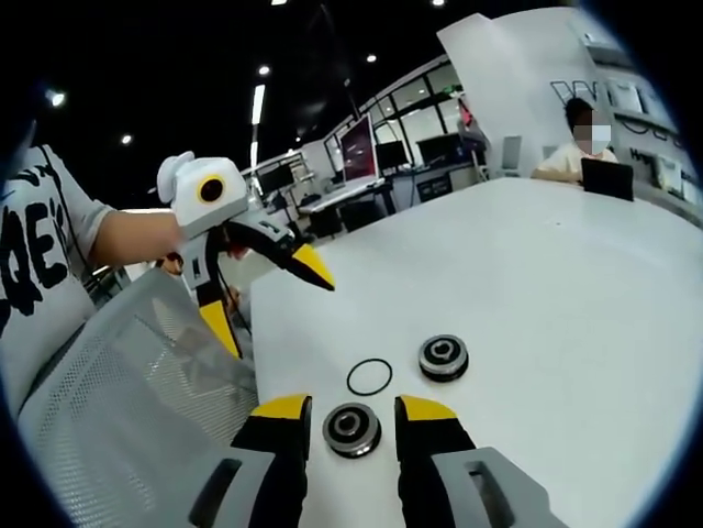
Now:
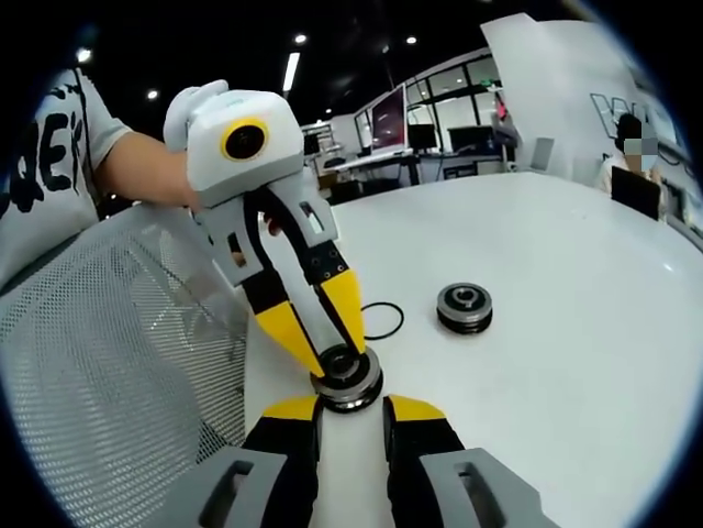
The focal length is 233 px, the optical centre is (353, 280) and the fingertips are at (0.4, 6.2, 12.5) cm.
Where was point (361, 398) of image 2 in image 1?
[366, 445]
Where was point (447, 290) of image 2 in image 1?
[426, 346]
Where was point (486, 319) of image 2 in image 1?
[462, 366]
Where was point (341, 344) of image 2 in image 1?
[342, 405]
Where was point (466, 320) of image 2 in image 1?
[445, 372]
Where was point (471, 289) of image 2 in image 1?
[447, 342]
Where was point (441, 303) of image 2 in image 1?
[422, 358]
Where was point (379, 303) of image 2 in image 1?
[368, 360]
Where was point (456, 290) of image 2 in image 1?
[434, 345]
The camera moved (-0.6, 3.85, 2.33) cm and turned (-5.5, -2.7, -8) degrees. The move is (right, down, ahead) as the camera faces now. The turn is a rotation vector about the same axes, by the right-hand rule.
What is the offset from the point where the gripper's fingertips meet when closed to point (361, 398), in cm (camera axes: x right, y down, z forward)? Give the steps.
Match in image 1: (366, 445)
Lens distortion: too large to triangulate
Estimated depth: about 11.5 cm
Right of the camera: about 0.4 cm
Down from the camera: about 6.3 cm
From the fingertips = (right, down, depth) - fingertips = (0.4, 6.3, 11.5) - (0.4, 6.2, 12.5) = (0.0, 0.1, -1.0) cm
Would the fingertips close on that exact spot? yes
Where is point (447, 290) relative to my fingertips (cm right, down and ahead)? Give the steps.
Match in image 1: (426, 346)
Lens distortion: too large to triangulate
Estimated depth: about 16.6 cm
Right of the camera: about 7.1 cm
Down from the camera: about 0.8 cm
From the fingertips = (right, down, depth) - fingertips = (7.1, 0.8, 16.6) - (0.4, 6.2, 12.5) = (6.7, -5.4, 4.1) cm
Would the fingertips close on that exact spot? no
